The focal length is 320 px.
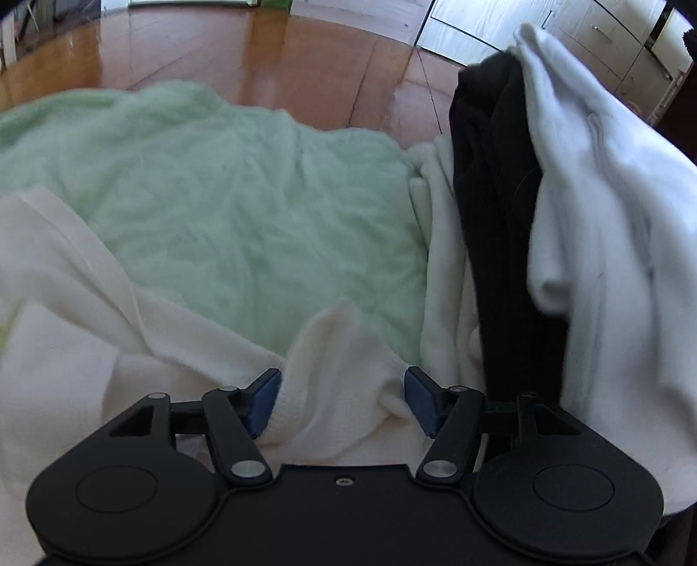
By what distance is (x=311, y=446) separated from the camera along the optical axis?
125 mm

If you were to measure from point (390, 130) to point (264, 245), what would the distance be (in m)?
0.30

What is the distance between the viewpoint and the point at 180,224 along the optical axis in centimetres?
20.2

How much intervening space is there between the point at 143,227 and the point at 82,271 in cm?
6.1

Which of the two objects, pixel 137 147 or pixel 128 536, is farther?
pixel 137 147

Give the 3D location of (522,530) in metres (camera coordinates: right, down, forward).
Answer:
(0.029, 0.037, 0.036)

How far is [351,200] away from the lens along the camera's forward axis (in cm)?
24.2

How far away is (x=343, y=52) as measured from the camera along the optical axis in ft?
1.93

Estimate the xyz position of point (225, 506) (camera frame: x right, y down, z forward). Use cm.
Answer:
(-2.1, 3.6, 4.6)

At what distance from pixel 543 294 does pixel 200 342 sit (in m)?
0.14

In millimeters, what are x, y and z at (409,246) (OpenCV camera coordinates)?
(49, -40, 233)

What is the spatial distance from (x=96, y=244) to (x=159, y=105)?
0.17 m

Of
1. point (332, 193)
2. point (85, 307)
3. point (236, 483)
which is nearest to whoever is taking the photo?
point (236, 483)

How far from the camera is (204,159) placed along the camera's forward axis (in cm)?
23.6

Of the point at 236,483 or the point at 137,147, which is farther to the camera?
the point at 137,147

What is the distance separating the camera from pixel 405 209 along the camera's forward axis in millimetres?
250

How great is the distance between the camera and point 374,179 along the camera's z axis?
0.26 metres

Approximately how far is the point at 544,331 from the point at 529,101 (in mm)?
143

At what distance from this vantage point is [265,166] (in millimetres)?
244

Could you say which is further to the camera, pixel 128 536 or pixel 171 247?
pixel 171 247

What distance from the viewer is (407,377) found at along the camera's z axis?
12.3 cm

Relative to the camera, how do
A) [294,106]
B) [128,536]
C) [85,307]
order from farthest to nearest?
[294,106]
[85,307]
[128,536]

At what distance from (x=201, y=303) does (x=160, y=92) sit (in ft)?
0.75
